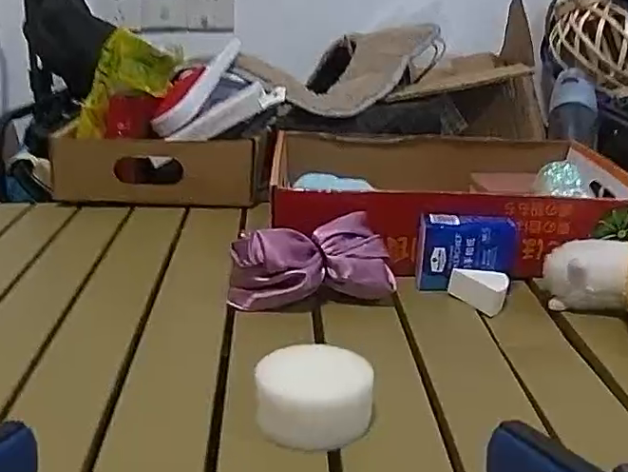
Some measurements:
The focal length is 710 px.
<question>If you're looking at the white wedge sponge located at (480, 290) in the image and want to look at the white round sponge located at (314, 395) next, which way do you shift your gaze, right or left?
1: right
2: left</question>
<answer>2: left</answer>
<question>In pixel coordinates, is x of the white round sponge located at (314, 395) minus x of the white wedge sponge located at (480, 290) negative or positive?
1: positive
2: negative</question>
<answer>2: negative</answer>
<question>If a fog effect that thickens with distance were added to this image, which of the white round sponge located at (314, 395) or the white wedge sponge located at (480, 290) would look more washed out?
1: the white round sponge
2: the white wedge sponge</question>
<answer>2: the white wedge sponge</answer>
